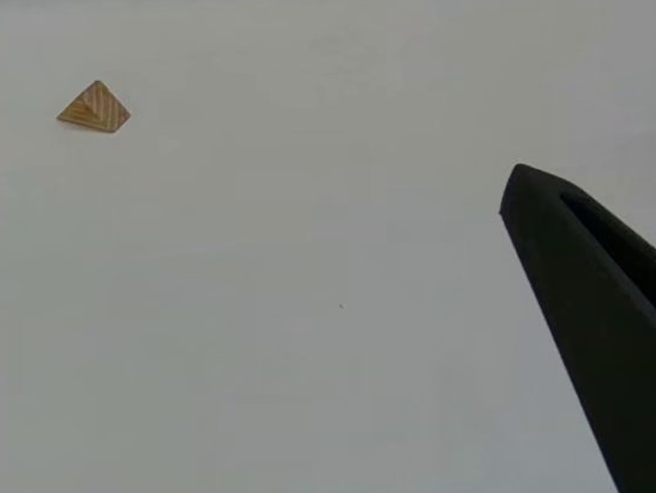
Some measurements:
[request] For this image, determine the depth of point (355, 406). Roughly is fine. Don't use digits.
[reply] Three hundred fifty-eight millimetres
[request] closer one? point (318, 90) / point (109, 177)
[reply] Point (109, 177)
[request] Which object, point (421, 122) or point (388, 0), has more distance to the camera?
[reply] Point (388, 0)
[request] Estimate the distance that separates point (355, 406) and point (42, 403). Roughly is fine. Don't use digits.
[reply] One hundred forty-four millimetres
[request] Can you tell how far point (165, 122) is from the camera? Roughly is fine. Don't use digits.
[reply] Five hundred fifteen millimetres
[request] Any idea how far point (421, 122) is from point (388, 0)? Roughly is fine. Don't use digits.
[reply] One hundred eighty-four millimetres
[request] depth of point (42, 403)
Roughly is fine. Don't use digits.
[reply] Three hundred forty millimetres
